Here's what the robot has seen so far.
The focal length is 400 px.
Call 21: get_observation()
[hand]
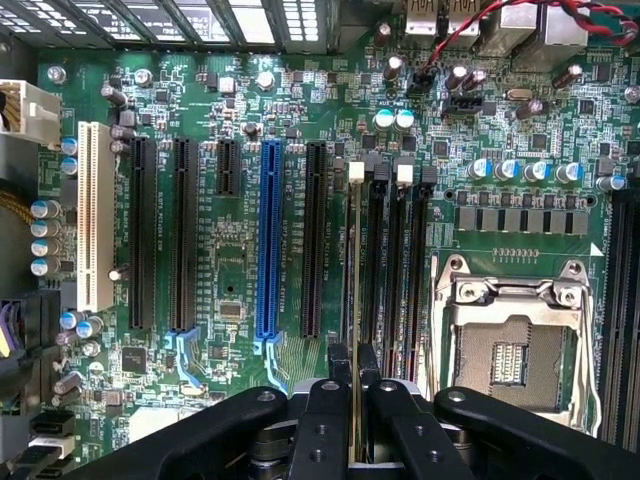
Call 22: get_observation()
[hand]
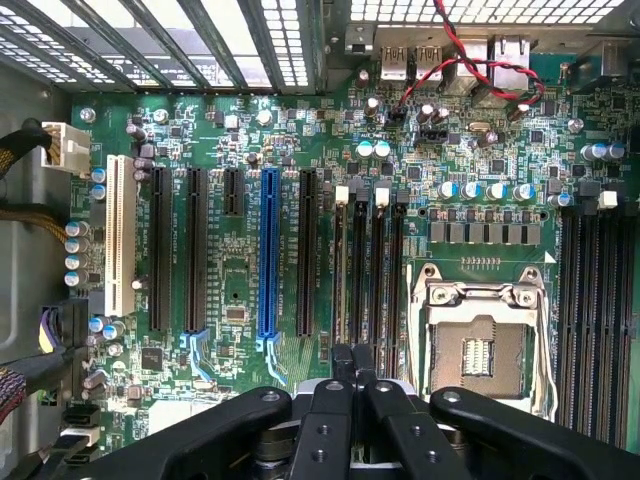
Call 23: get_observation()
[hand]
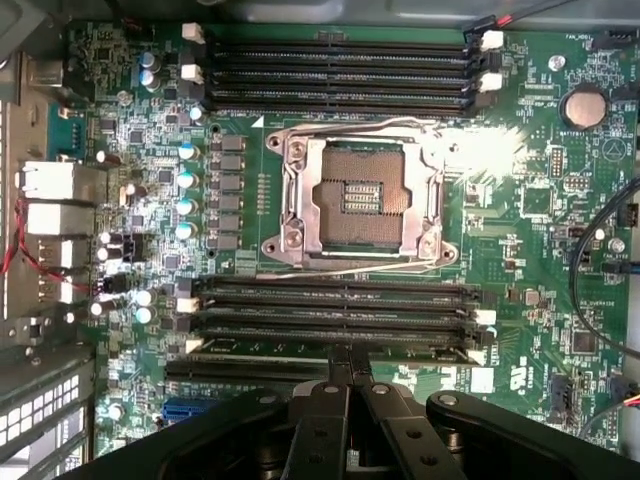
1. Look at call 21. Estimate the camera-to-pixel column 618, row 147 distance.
7.2 in
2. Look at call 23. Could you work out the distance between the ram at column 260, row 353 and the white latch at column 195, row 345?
1.3 in
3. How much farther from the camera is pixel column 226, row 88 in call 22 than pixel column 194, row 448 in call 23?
5.2 in
